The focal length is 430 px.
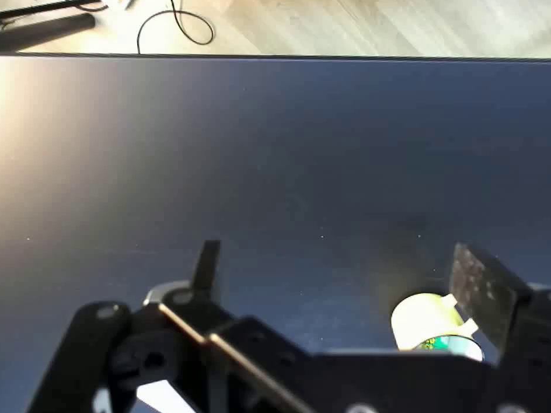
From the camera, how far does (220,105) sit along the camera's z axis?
0.464 meters

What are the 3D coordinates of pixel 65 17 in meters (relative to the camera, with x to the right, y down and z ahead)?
(-0.611, -0.550, 1.225)

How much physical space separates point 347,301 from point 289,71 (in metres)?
0.317

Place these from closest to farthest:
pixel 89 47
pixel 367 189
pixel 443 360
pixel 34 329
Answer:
1. pixel 443 360
2. pixel 367 189
3. pixel 34 329
4. pixel 89 47

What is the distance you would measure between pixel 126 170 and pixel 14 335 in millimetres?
337

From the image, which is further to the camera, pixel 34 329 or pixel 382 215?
pixel 34 329

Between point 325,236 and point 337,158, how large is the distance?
0.105 metres

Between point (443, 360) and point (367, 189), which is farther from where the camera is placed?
point (367, 189)

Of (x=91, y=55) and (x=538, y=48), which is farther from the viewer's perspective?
(x=538, y=48)

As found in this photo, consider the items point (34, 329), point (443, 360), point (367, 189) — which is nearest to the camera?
point (443, 360)

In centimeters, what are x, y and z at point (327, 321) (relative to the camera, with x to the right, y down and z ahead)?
(7.3, 16.2, 60.7)

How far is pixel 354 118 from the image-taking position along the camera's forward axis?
473 millimetres

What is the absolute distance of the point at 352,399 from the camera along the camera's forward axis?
0.073 meters

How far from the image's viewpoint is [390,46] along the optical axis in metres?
1.306

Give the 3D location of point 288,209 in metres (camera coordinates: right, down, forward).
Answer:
(0.016, 0.003, 0.523)

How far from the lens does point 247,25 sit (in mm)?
1282

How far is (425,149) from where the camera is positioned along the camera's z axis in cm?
49.0

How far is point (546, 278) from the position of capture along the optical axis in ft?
1.882

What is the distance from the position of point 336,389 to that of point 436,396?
0.024 m

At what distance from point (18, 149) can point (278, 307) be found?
38.2cm

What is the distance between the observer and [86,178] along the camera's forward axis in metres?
0.502

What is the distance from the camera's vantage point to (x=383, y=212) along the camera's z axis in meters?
0.527

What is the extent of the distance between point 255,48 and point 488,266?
50.22 inches
